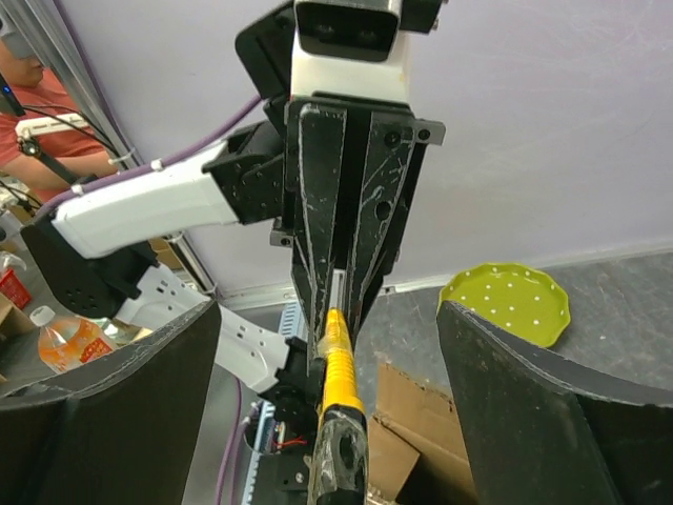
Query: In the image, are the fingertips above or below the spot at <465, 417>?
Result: Above.
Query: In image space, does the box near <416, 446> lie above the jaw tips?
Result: No.
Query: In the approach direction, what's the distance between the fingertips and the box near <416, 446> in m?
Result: 0.016m.
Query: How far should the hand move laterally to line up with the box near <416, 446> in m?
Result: 0.070m to the right.
